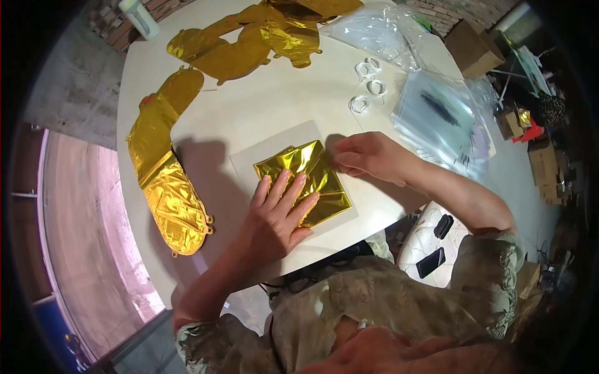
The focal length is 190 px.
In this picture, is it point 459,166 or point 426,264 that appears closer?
point 459,166

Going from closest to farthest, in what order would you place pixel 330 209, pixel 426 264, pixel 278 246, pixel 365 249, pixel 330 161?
pixel 278 246 → pixel 330 161 → pixel 330 209 → pixel 365 249 → pixel 426 264

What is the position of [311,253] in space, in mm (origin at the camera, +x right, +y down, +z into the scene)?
(9, 95, 327)

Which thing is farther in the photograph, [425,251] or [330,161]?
[425,251]

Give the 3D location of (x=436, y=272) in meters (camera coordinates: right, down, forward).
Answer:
(0.593, 0.337, 0.682)

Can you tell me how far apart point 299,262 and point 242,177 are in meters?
0.18

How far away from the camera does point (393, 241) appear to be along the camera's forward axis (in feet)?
3.40

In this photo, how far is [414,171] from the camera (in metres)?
0.22

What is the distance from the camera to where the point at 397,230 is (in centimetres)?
106.4

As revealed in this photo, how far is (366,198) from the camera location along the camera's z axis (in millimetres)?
332

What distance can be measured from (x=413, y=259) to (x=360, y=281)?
1.755 feet

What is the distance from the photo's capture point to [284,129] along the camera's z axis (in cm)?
33.3

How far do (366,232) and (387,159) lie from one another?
152 mm

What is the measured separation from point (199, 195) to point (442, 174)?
39.8 cm

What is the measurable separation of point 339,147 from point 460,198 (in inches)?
8.22

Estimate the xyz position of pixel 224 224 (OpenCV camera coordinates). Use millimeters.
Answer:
(-146, 47, 322)

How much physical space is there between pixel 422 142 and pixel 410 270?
0.56 m

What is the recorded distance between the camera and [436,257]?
936mm

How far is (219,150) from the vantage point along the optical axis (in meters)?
0.33

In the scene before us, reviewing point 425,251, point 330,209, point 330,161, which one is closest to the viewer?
point 330,161

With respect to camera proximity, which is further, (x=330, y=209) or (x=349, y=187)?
(x=330, y=209)

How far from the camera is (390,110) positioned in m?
0.34

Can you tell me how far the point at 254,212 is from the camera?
0.999 feet
